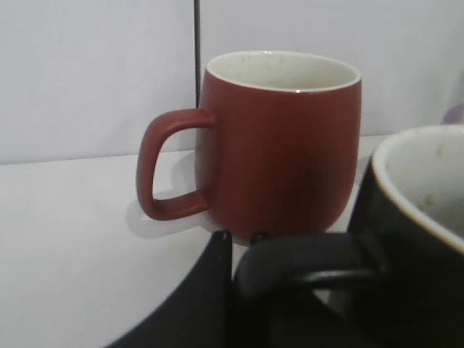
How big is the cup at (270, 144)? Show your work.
Real size ≈ 10.4 cm
Endpoints: (145, 131), (356, 154)
Apparent size = √((356 - 145)² + (154 - 131)²) = 212 px
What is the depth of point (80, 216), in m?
0.201
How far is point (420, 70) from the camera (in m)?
0.309
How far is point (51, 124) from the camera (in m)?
0.249
